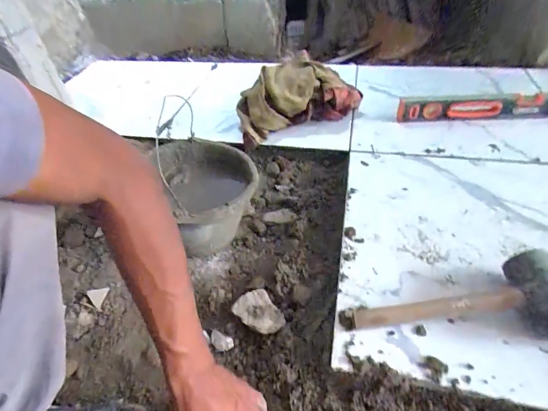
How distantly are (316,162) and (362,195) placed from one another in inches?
7.21

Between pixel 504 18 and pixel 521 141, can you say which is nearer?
pixel 521 141

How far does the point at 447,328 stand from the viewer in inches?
18.74

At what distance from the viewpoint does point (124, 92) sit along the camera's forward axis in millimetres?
1301

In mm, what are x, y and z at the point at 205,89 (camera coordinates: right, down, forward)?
(-242, -409, 1193)

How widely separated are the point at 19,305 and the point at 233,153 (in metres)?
0.437

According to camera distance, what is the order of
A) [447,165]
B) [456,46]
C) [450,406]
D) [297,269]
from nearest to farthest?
[450,406] < [297,269] < [447,165] < [456,46]

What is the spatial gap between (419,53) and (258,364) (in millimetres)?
1497

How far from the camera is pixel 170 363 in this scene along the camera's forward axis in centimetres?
33.6

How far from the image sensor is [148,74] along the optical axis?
1.206 m

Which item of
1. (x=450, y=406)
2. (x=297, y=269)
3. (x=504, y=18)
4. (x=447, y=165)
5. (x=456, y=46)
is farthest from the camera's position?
(x=456, y=46)

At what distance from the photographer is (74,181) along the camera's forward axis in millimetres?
271

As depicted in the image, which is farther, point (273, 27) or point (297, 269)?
point (273, 27)

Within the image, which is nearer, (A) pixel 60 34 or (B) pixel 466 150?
(B) pixel 466 150

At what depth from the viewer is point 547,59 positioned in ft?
3.546

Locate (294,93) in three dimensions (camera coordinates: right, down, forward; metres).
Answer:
(0.050, -0.278, 0.836)

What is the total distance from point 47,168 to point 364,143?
68.0cm

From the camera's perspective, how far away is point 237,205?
57.8 centimetres

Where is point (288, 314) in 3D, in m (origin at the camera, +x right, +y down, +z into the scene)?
(0.024, 0.180, 0.560)

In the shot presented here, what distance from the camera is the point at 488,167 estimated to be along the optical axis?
733 millimetres

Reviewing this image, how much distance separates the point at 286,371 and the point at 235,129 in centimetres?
59.6

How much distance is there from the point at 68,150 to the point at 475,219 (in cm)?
64.0

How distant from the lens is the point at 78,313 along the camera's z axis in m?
0.601
